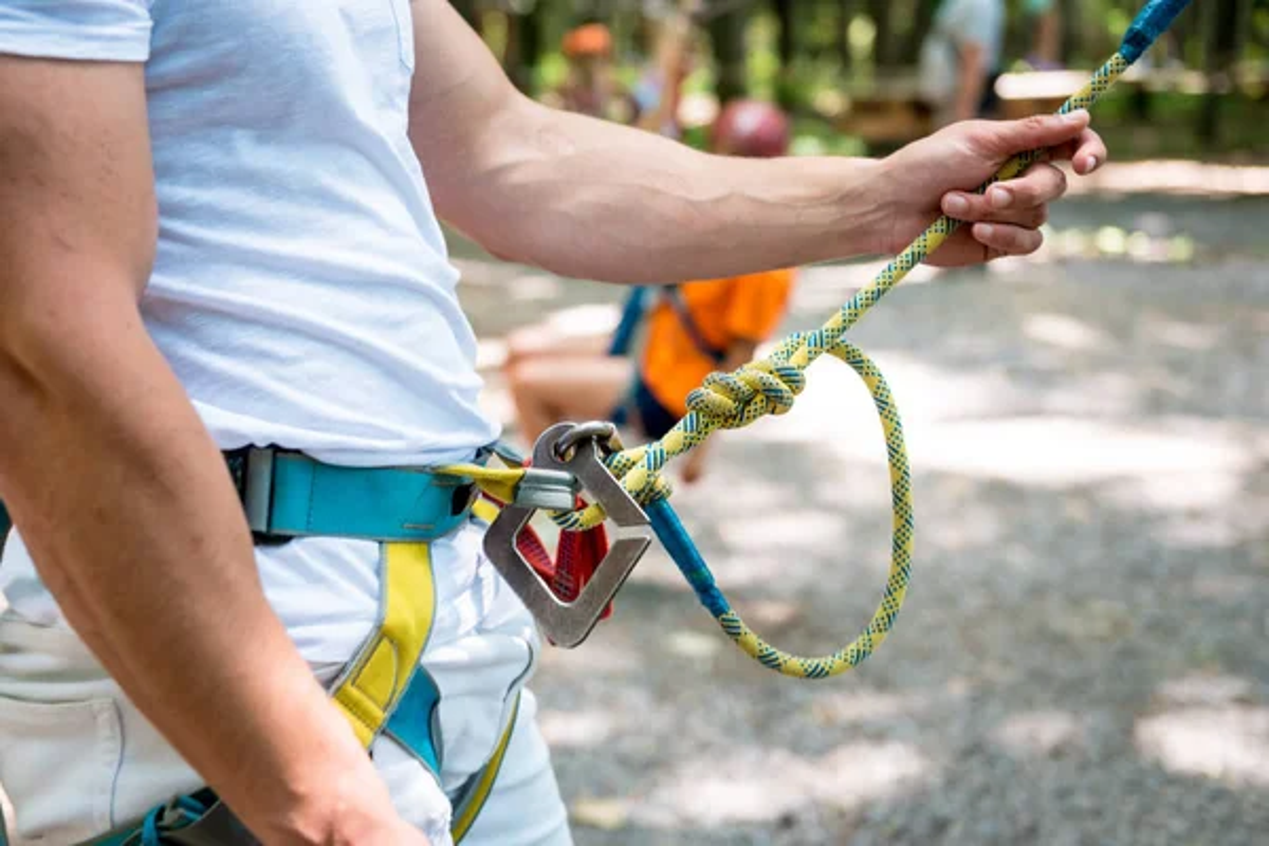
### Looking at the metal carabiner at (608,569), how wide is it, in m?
0.09

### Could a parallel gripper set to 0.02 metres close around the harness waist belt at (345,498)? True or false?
False

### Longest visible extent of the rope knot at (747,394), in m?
0.07

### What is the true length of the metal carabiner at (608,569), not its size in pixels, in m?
0.13

